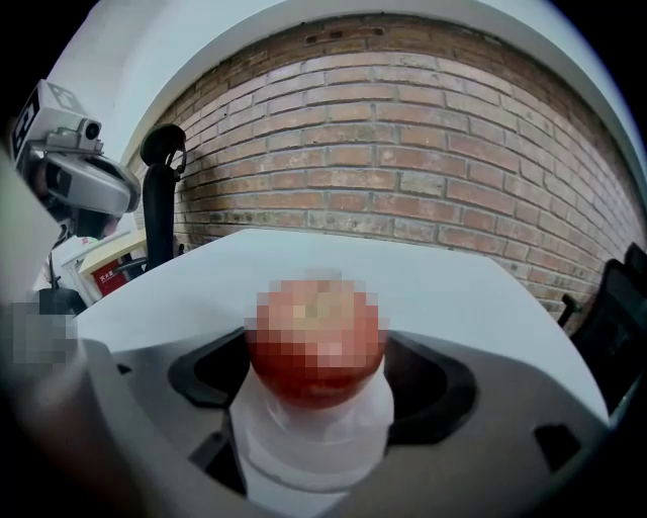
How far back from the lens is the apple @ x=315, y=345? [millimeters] The camera is 53 mm from the apple @ x=315, y=345.
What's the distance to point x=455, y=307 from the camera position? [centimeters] That's 16.5 cm.
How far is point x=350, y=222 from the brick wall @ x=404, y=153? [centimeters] Somewhere around 23.0 cm.
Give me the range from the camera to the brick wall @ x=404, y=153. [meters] 0.304 m, roughly.
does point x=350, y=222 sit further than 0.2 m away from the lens yes
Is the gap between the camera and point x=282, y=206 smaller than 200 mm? no
